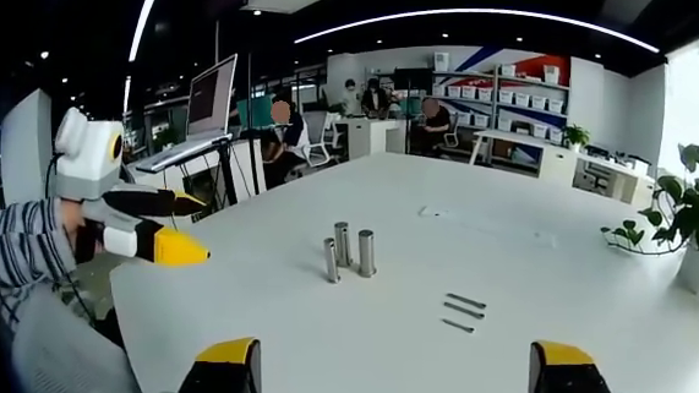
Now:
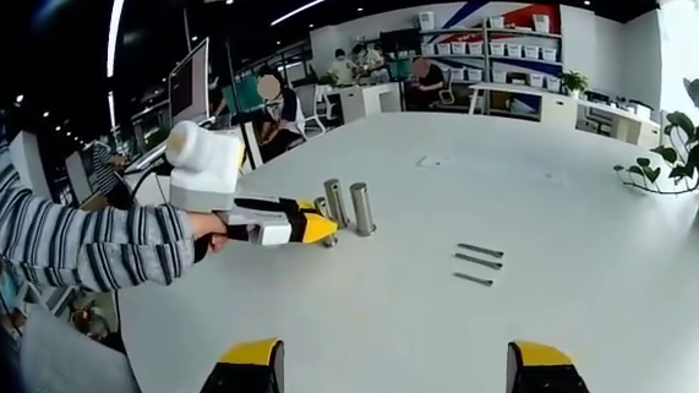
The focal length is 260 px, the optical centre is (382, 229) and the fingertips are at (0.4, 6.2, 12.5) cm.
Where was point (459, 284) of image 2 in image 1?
[445, 330]
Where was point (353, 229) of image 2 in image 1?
[355, 269]
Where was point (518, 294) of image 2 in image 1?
[497, 341]
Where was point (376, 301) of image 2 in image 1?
[372, 335]
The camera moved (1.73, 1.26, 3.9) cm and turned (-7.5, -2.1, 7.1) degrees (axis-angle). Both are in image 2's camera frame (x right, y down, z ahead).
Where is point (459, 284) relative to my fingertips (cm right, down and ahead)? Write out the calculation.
In image 1: (445, 330)
Lens distortion: small
With the camera's turn undone = (445, 330) rotated by (7.5, 2.1, -7.1) degrees = (462, 285)
Parallax in x = 462 − 459 = 3 px, too small to triangulate
Estimated depth ≈ 23.7 cm
Right of the camera ≈ 7.4 cm
Down from the camera ≈ 5.3 cm
From the fingertips = (right, down, depth) − fingertips = (7.4, 5.3, 23.7) − (0.4, 6.2, 12.5) = (7.0, -0.9, 11.2) cm
If I closed now, would that point be between the fingertips? no
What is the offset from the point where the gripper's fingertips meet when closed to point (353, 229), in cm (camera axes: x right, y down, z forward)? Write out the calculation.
In image 1: (355, 269)
Lens distortion: small
With the camera's turn undone = (355, 269) rotated by (7.5, 2.1, -7.1) degrees = (368, 237)
Parallax in x = 368 − 353 = 15 px
Pixels from centre = 368 − 382 = -14 px
Depth = (focal length × move right − pixels from centre × move ahead) / parallax = (260 × 1.73 − (-14) × 3.9) / 15 = (449.8 − (-54.6)) / 15 = 504.4 / 15 = 33.6 cm
Right of the camera = (x − centre x) × depth / focal length = (353 − 382) × 33.6 / 260 = -3.7 cm
Down from the camera = (y − centre y) × depth / focal length = (229 − 229) × 33.6 / 260 = 0.0 cm
From the fingertips = (right, down, depth) − fingertips = (-3.7, 0.0, 33.6) − (0.4, 6.2, 12.5) = (-4.1, -6.2, 21.1) cm
If I closed now, would that point be between the fingertips? no
